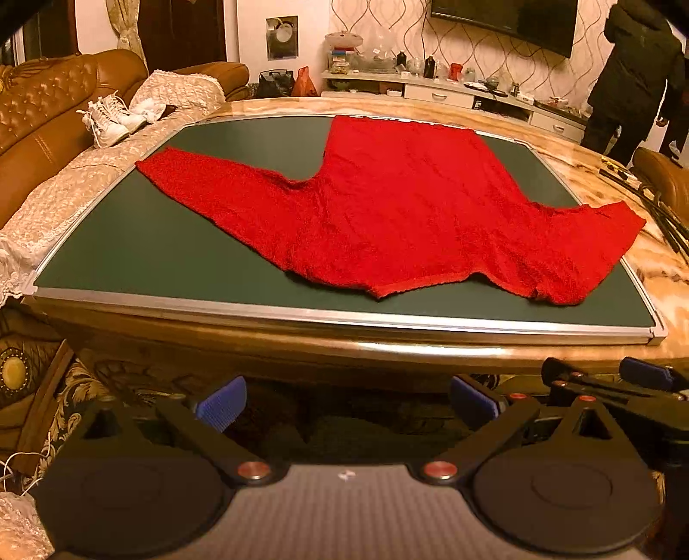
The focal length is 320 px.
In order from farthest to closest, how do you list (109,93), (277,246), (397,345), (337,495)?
1. (109,93)
2. (277,246)
3. (397,345)
4. (337,495)

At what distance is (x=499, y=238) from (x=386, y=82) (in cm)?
197.5

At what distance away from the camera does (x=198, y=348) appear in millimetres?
282

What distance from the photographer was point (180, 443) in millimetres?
72

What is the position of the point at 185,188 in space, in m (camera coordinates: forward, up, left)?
(0.419, 0.156, 0.239)

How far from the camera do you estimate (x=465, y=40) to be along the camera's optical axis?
1.579 metres

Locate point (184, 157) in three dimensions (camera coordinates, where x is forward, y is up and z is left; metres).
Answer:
(0.504, 0.251, 0.298)

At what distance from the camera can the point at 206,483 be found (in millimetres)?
50

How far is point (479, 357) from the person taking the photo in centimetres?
26.5

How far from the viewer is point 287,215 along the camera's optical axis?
0.366m

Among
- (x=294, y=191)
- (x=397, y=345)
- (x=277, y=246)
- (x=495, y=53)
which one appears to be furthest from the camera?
(x=495, y=53)

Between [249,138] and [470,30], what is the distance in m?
2.055

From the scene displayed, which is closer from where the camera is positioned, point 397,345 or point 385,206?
point 397,345

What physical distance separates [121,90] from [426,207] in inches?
66.95

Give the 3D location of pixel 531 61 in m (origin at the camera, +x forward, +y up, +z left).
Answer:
(1.578, 1.686, -1.358)

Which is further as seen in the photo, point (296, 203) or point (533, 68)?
point (533, 68)

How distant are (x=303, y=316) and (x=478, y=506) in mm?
233

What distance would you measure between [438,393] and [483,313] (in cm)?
9.2

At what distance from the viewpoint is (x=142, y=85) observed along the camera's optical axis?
1.118 metres

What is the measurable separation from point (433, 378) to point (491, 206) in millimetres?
261

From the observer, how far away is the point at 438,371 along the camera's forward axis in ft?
0.899

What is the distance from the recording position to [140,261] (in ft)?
1.032

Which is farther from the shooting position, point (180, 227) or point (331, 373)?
point (180, 227)
